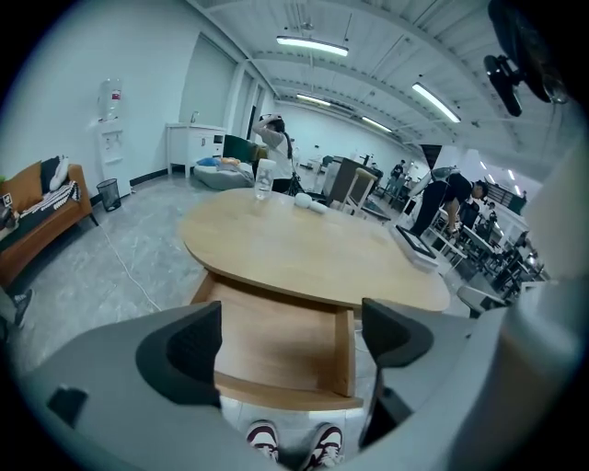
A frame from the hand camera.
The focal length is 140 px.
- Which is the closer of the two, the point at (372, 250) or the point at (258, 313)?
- the point at (258, 313)
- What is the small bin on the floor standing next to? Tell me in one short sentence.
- The bin is next to the orange-brown sofa.
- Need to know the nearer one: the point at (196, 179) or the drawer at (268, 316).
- the drawer at (268, 316)
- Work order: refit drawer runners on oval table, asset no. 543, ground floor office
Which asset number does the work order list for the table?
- Asset no. 543
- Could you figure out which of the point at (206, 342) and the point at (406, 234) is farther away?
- the point at (406, 234)
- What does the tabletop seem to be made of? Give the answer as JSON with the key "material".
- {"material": "wood"}
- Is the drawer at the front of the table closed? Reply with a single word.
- No
